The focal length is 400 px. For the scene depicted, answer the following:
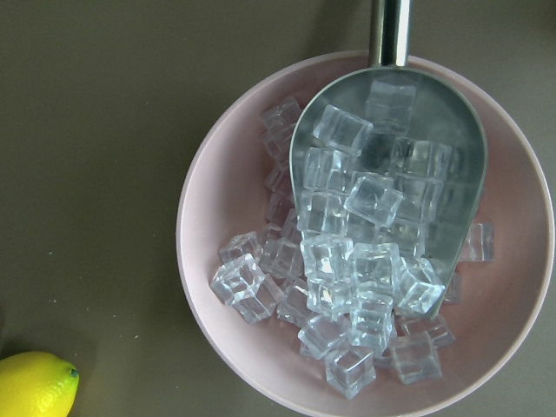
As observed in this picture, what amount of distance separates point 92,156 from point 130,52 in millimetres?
89

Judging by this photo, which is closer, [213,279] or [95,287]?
[213,279]

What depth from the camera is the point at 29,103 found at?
12.97 inches

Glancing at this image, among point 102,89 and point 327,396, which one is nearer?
point 327,396

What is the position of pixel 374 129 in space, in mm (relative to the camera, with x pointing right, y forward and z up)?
(53, 224, 44)

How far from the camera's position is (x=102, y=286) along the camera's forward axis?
330 mm

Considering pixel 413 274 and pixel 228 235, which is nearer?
pixel 413 274

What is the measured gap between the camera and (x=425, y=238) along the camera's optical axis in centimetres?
22.5

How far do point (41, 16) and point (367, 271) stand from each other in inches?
12.85

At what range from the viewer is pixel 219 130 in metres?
0.22

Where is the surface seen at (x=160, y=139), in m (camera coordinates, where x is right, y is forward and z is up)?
(-0.095, 0.322, 0.054)

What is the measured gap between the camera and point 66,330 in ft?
1.09

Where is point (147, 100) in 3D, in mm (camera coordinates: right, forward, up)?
(-106, 322, 86)

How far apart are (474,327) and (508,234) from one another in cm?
5.9

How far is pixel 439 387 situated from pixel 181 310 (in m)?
0.20

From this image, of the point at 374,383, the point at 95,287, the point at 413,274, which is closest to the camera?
the point at 413,274

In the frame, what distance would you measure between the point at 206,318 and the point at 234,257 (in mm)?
47

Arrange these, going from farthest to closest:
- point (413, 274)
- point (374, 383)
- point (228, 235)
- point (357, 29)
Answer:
point (357, 29), point (228, 235), point (374, 383), point (413, 274)

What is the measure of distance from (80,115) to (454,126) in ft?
0.92

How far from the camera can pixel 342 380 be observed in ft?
0.77

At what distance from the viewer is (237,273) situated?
0.24 meters

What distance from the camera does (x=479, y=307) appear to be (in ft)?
0.82

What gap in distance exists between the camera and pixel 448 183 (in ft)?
0.72
